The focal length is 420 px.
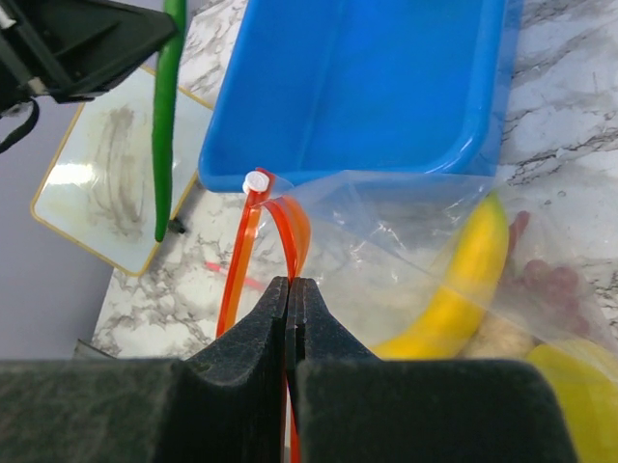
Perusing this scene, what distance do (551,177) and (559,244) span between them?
5.8 cm

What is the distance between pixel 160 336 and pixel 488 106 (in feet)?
1.809

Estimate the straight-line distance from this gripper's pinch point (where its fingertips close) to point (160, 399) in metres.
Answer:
0.118

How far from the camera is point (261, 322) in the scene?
0.099m

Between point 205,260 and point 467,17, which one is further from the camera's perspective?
point 205,260

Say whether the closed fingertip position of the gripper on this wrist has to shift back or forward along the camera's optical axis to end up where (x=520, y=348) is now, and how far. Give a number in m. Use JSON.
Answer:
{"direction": "forward", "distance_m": 0.128}

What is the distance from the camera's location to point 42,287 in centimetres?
74.0

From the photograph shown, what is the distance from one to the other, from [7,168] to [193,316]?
42.2 cm

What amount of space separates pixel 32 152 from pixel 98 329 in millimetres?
331

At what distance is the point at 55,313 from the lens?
29.82 inches

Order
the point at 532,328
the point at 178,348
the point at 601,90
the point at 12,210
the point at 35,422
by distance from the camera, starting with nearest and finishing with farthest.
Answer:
the point at 35,422, the point at 532,328, the point at 601,90, the point at 178,348, the point at 12,210

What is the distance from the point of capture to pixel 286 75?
52.2 cm

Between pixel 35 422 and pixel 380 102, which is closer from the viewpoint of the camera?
pixel 35 422

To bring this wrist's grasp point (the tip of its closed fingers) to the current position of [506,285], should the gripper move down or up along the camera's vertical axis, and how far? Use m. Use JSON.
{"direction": "down", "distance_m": 0.021}

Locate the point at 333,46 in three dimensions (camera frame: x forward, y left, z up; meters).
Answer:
(0.565, -0.033, 0.250)

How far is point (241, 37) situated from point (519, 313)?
40.9cm

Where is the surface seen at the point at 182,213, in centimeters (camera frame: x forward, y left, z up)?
(69.2, 20.9, 2.9)

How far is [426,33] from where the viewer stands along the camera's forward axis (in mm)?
469

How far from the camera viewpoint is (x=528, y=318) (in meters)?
0.288

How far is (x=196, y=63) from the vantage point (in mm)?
825

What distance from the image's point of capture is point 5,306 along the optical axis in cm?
69.9

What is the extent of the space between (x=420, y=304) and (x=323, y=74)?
1.236 ft

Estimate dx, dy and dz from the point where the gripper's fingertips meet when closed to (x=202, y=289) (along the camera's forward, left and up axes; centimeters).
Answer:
(44.9, 14.7, -6.4)

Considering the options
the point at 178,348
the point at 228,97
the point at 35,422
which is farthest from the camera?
the point at 178,348

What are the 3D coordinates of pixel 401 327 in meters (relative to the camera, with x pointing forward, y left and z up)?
(0.293, -0.065, -0.068)

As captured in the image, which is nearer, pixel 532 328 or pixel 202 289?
pixel 532 328

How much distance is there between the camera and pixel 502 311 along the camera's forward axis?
0.958 ft
